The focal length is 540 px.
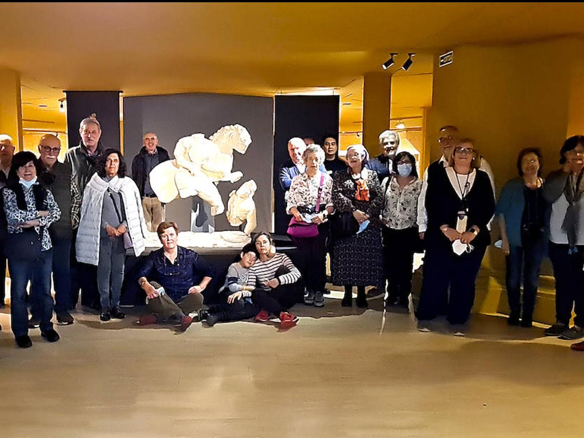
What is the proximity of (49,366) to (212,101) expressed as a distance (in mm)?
3482

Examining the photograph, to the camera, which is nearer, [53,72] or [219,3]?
[219,3]

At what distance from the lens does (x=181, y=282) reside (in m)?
4.11

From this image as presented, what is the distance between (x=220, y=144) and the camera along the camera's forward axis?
18.5 feet

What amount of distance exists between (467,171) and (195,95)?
3268mm

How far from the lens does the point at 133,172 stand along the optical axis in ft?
17.6

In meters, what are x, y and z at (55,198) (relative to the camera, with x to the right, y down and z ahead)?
(-1.65, -0.14, 3.82)

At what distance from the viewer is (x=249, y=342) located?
357 cm

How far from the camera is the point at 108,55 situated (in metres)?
1.52

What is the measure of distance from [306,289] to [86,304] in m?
1.85

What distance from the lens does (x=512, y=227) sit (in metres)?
3.79

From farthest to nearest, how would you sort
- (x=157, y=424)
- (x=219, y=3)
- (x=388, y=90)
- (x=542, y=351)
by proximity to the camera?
1. (x=388, y=90)
2. (x=542, y=351)
3. (x=157, y=424)
4. (x=219, y=3)

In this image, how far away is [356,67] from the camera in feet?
17.2

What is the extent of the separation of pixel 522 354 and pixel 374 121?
341cm

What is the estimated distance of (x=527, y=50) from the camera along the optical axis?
4.06 m

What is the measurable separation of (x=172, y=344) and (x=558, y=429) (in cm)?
230

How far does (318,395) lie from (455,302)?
156cm

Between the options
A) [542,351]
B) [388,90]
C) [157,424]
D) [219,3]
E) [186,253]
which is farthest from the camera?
[388,90]

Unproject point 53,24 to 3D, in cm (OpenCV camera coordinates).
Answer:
(-43, -35, 99)

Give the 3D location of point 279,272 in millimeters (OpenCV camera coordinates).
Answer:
(-95, 410, 4154)

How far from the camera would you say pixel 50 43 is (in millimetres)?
1276
